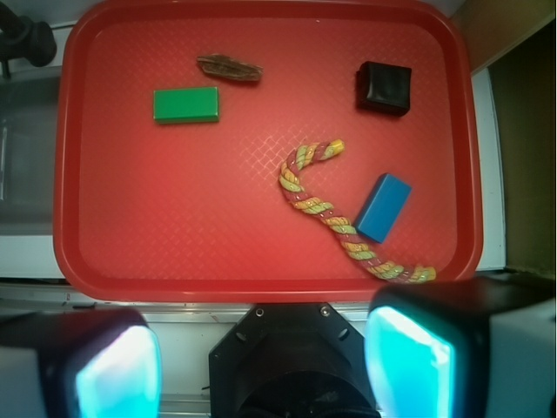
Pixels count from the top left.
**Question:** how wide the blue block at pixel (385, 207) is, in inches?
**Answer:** Roughly 1.2in.

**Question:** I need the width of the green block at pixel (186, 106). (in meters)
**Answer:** About 0.032m.

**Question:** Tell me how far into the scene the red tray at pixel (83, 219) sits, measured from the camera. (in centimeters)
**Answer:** Depth: 26.5cm.

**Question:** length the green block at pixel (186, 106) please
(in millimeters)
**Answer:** Around 62mm long.

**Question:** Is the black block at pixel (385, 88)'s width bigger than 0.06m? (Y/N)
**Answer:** N.

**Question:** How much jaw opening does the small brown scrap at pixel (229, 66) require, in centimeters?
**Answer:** Close to 2.1cm.

